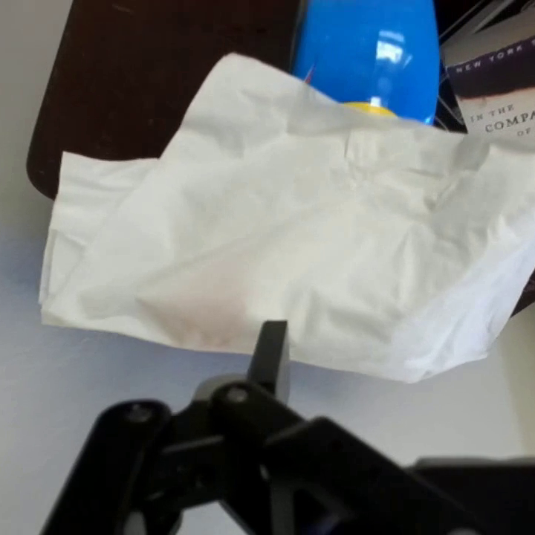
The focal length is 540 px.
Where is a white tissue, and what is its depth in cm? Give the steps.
Location: (317, 214)
Edges: (323, 365), (368, 115)
Size in pixels = sqrt((368 - 323)^2 + (365 - 115)^2) = 254 px
Actual size: about 8.6 cm
Distance = focal length * actual size / size in pixels = 540 * 8.6 / 254 = 18.3 cm
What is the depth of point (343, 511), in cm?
8.0
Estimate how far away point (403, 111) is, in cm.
25.4
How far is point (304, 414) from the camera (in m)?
0.82
